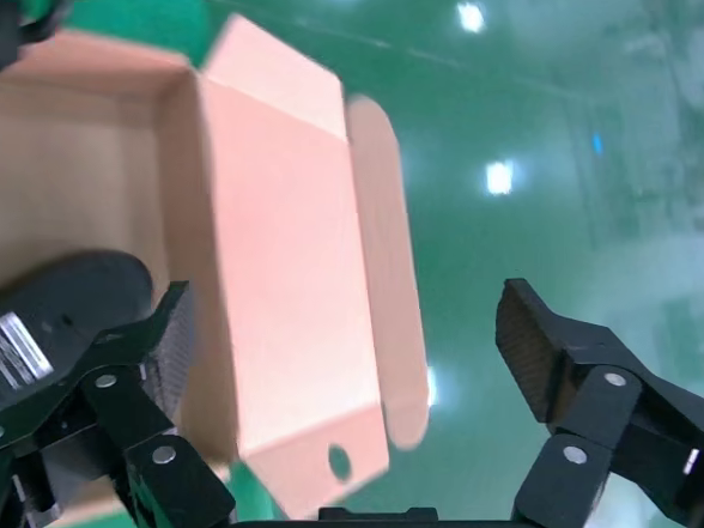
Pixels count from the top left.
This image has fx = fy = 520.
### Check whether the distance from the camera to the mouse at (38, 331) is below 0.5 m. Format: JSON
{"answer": true}

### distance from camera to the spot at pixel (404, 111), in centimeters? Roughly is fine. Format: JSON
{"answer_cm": 51}

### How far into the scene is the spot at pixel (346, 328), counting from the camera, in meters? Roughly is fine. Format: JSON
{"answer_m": 0.39}

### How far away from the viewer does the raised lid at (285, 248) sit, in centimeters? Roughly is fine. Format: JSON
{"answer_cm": 35}

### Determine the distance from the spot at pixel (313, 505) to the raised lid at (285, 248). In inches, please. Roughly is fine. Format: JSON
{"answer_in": 6}

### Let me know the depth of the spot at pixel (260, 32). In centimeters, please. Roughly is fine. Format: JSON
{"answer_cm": 35}

